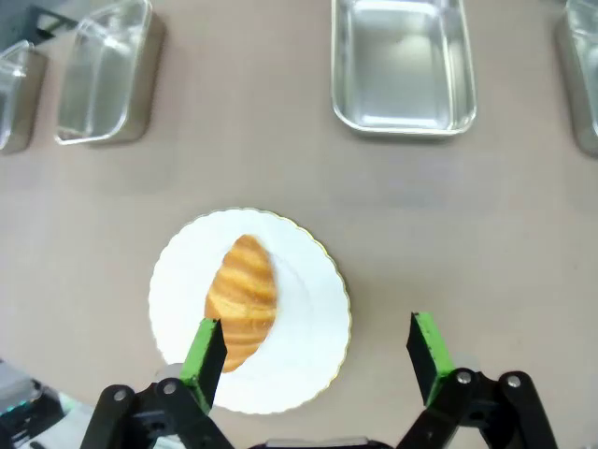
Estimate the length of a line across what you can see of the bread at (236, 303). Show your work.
Physical size ≈ 6.9 cm
Edge pixels: (210, 290), (274, 322)
Size in the image = √((274 − 210)² + (322 − 290)²) = 72 px
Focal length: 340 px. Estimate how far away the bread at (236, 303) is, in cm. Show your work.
Depth = focal length × physical size / size in the image = 340 × 6.9 / 72 = 32.6 cm
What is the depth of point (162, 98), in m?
0.358
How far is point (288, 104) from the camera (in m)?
0.332
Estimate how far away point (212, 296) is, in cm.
31.0
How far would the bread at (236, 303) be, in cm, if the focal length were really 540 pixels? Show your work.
Depth = focal length × physical size / size in the image = 540 × 6.9 / 72 = 51.8 cm
